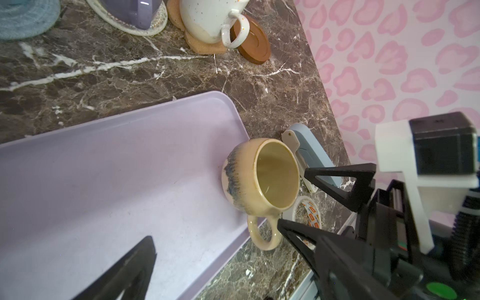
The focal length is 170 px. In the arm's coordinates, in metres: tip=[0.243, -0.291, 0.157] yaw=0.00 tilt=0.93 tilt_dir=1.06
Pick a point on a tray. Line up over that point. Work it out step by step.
Tray: pixel (104, 182)
Going straight down, the gripper lands at: (166, 225)
Gap right in the image ~ -0.071 m
Gap up in the image ~ 0.044 m
Image right, in the arm's axes = (cos(yaw), sin(yaw)) = (cos(0.00), sin(0.00)) = (1.000, 0.000)
Image up, in the arm's axes = (-sin(yaw), cos(yaw)) = (0.000, 1.000)
Move = gap right * image right + gap up * image up = -0.071 * (1.000, 0.000) + 0.044 * (0.000, 1.000) = (-0.071, 0.044) m
Target = tip + move = (0.243, -0.291) + (-0.071, 0.044) = (0.172, -0.247) m
Length of the move = sqrt((-0.071)**2 + 0.044**2) = 0.084 m
Already lined up (within 0.02 m)? 0.084 >= 0.02, so no
